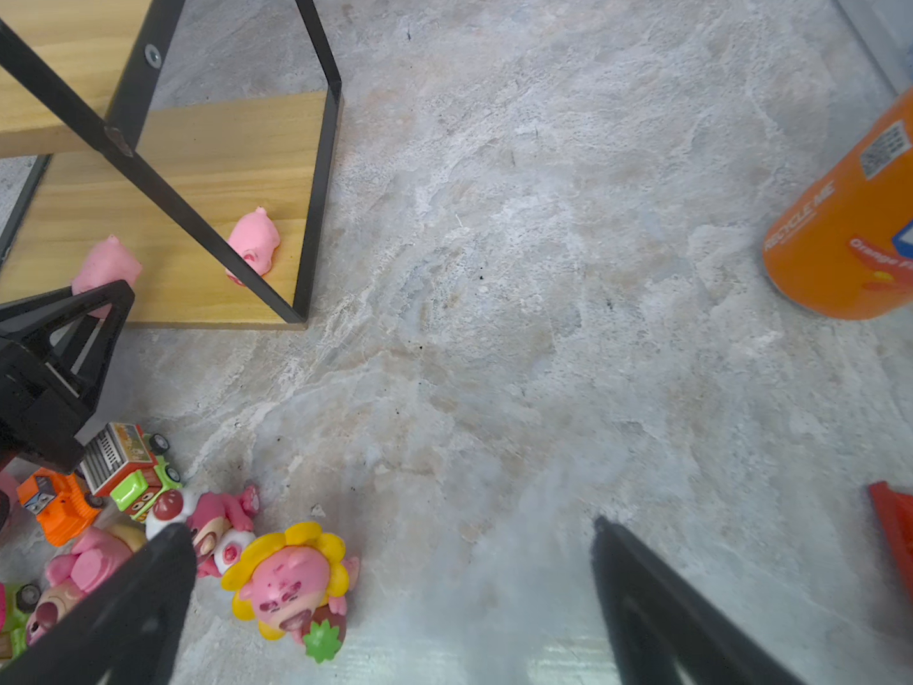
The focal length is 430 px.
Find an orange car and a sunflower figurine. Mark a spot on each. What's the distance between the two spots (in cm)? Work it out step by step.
Orange car: at (53, 497), depth ≈ 25.9 cm
Sunflower figurine: at (292, 577), depth ≈ 18.9 cm
Difference across the image ≈ 16.0 cm
Depth difference = 25.9 - 18.9 = 7.0 cm
Straight-line distance = sqrt(difference across the image^2 + depth difference^2) = sqrt(16.0^2 + 7.0^2) = 17.5 cm
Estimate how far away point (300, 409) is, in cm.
27.3
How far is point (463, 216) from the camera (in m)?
0.30
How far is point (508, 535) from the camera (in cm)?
22.4
